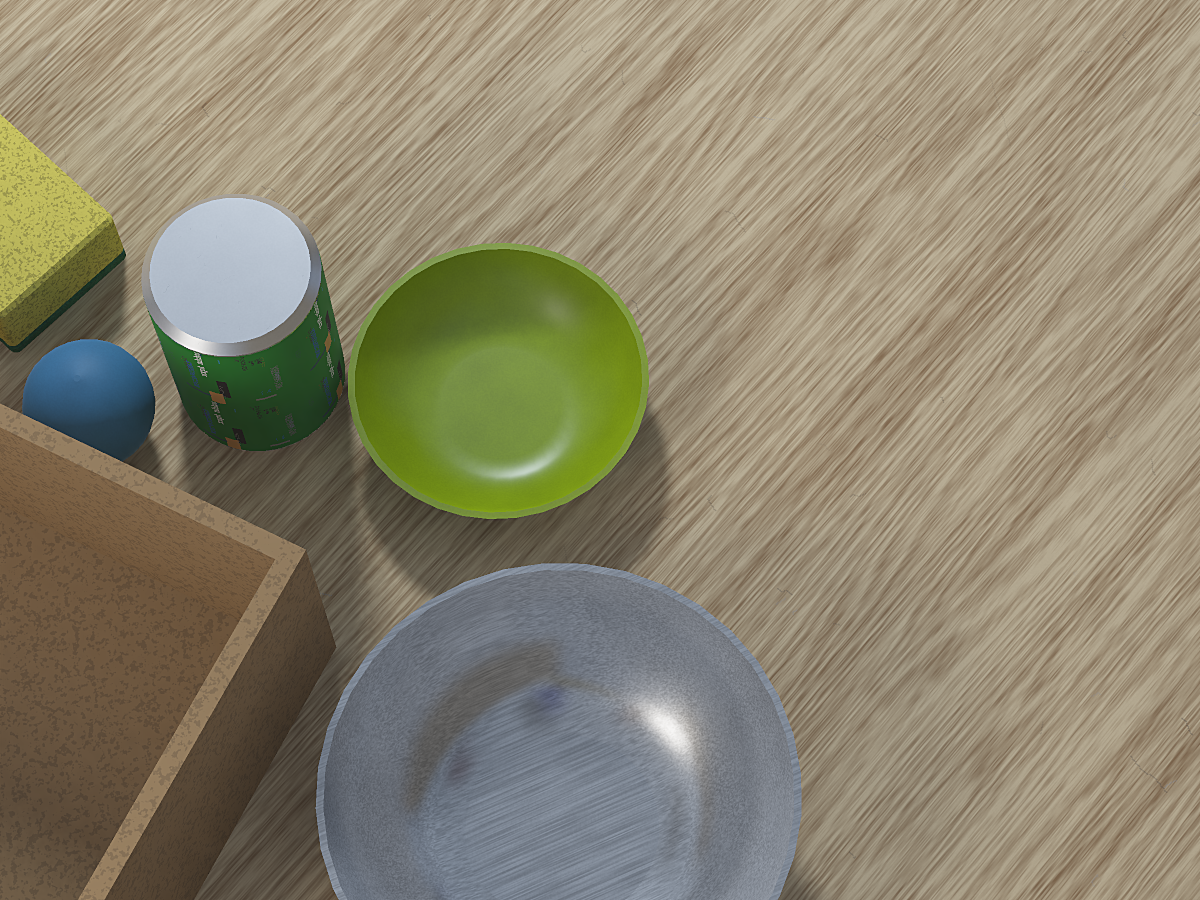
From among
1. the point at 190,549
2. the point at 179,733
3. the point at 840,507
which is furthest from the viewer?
the point at 840,507

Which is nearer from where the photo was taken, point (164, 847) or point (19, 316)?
point (164, 847)

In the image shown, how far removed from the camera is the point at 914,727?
47.90 inches

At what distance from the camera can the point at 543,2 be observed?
1.353 meters

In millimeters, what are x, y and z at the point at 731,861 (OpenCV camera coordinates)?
(53, 167, 1173)

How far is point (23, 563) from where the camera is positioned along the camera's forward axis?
1.247 metres

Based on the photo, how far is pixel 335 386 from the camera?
1259 millimetres

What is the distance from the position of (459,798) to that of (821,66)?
0.385 m

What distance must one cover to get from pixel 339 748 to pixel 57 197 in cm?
29.0

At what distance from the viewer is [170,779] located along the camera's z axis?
3.571 feet

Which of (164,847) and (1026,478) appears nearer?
(164,847)

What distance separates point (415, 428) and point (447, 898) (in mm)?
211

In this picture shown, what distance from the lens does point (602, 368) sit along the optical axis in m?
1.269

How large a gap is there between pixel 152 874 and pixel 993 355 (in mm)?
436

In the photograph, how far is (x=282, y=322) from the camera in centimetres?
117.1

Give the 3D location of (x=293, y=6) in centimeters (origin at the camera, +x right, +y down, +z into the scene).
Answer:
(-14.4, -20.8, 135.4)

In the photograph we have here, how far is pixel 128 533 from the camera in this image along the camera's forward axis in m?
1.195
